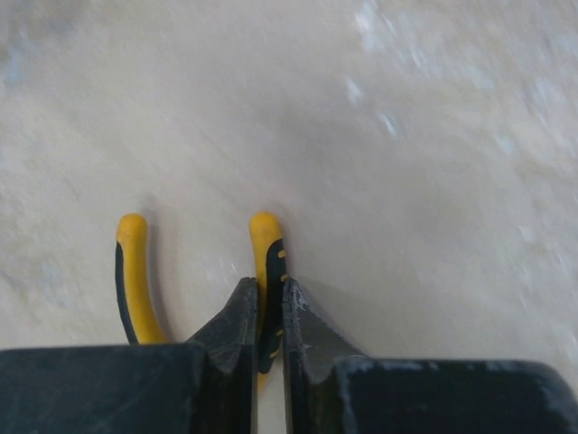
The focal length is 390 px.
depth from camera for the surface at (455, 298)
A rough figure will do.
It's roughly 0.14 m from the lens.
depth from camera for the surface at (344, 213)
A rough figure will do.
It's roughly 0.15 m from the lens.
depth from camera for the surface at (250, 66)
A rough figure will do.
It's roughly 0.15 m from the lens.
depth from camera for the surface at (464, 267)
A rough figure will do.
It's roughly 0.14 m from the lens.
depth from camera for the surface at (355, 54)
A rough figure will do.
It's roughly 0.14 m from the lens.
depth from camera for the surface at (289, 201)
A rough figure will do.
It's roughly 0.15 m from the lens.
